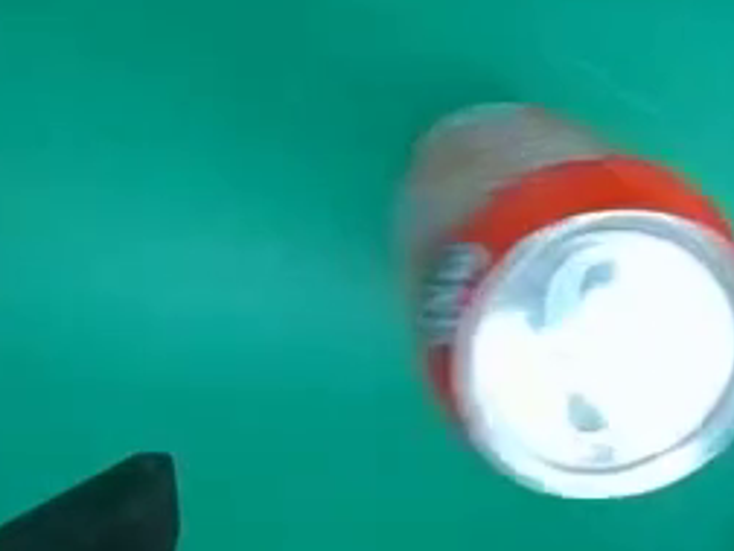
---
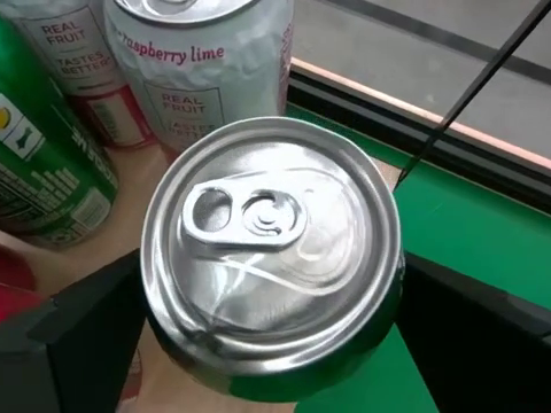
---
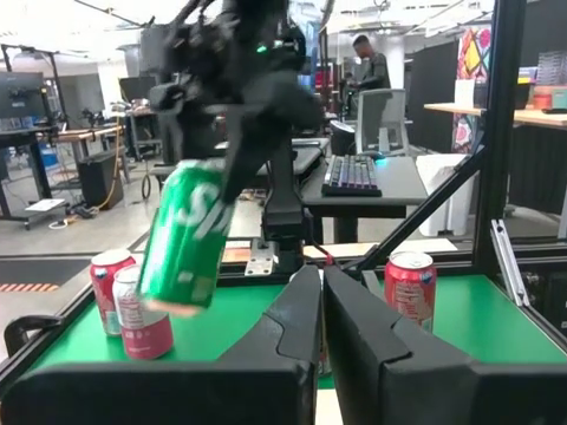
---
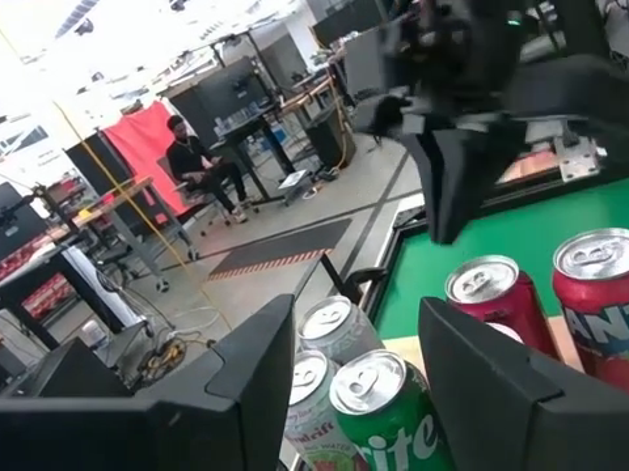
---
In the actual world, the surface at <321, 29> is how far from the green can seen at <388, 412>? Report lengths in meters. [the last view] 5.662m
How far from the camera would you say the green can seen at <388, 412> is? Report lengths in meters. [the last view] 0.249m
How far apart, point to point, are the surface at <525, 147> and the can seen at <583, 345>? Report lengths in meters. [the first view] 0.057m
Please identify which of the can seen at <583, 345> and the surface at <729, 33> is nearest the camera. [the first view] the can seen at <583, 345>
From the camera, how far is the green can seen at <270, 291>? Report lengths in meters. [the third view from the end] 0.078m
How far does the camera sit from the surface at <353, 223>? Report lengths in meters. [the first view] 0.284m
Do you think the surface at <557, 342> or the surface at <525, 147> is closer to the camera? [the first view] the surface at <557, 342>
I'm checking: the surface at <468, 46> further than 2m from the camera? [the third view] yes
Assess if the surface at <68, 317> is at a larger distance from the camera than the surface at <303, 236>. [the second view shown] no
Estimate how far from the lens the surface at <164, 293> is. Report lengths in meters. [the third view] 0.296m
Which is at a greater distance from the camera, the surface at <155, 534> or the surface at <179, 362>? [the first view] the surface at <179, 362>
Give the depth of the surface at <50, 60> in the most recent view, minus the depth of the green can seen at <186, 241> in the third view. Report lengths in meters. 4.579m
